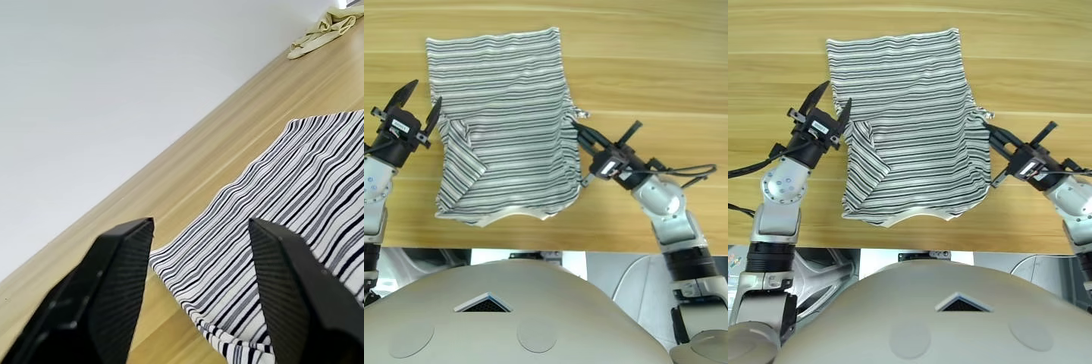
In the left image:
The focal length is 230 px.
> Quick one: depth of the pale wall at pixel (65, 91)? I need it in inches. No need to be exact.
Somewhere near 21 inches.
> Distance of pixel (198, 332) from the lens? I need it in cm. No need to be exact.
Looks like 17 centimetres.
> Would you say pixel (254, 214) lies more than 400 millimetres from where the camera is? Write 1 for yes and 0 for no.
0
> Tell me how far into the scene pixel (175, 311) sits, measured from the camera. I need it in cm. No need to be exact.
20 centimetres, roughly.
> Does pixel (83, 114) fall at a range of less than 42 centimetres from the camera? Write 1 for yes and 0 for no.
0
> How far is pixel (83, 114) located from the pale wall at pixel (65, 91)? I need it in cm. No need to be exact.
Around 5 centimetres, point to point.
